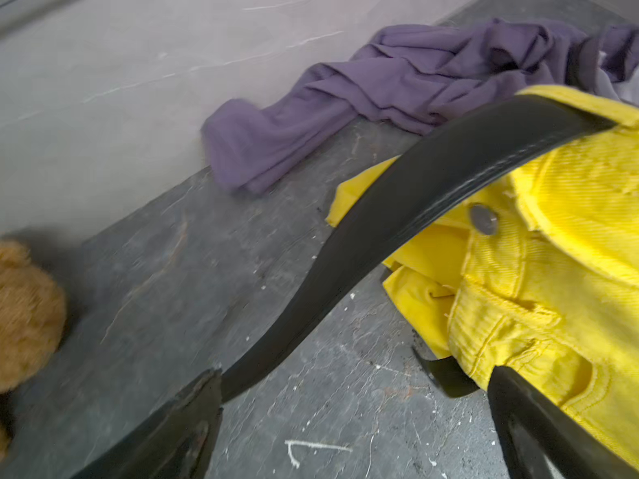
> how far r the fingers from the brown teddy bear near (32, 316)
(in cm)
About 39.6 centimetres straight-line.
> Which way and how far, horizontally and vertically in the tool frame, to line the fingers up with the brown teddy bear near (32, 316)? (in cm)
It's 34.3 centimetres to the left and 11.7 centimetres down.
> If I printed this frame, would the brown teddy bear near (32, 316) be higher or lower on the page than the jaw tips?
The brown teddy bear near (32, 316) is higher in the frame.
